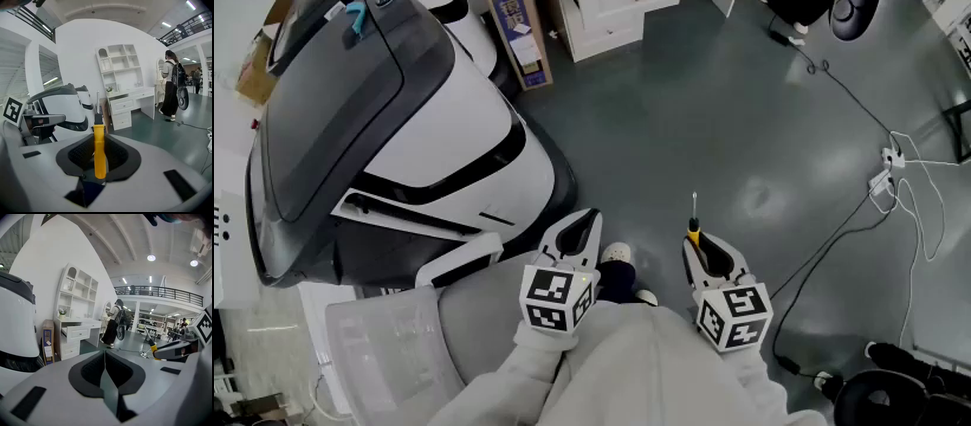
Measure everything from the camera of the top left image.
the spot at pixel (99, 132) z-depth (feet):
0.3
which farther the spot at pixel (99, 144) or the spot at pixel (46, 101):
spot at pixel (46, 101)
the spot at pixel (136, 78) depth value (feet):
5.3
